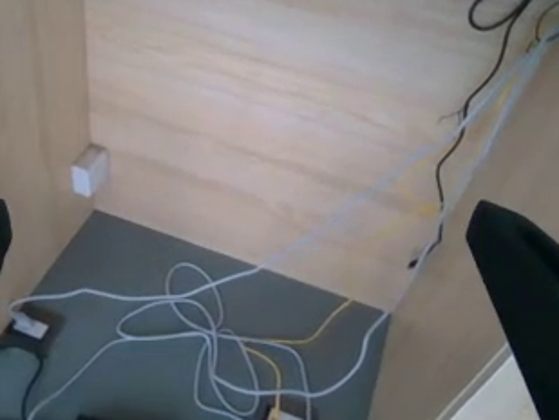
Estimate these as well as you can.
Operator: Give me the depth of the point at (286, 319).
Robot: The depth of the point at (286, 319) is 1.34 m.
Operator: what's the real distance the point at (113, 131) to the point at (62, 281)
Robot: The point at (113, 131) and the point at (62, 281) sit about 0.36 m from each other.
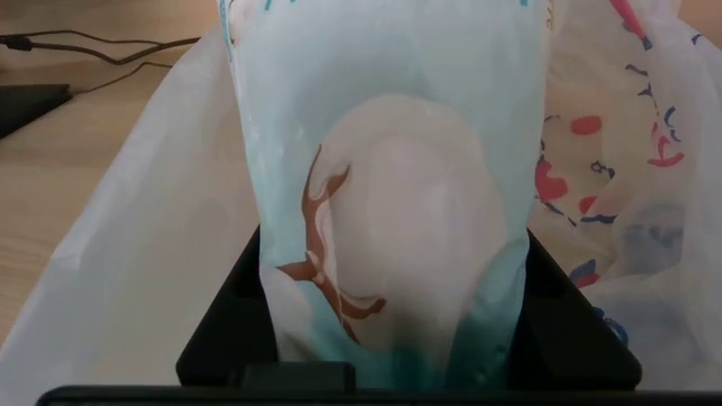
Operator: Give me the depth of the point at (633, 33).
Robot: The depth of the point at (633, 33) is 0.19 m.
Operator: what's the real distance the point at (656, 187) to the point at (681, 257)
Robot: The point at (656, 187) and the point at (681, 257) sit about 0.04 m from each other.
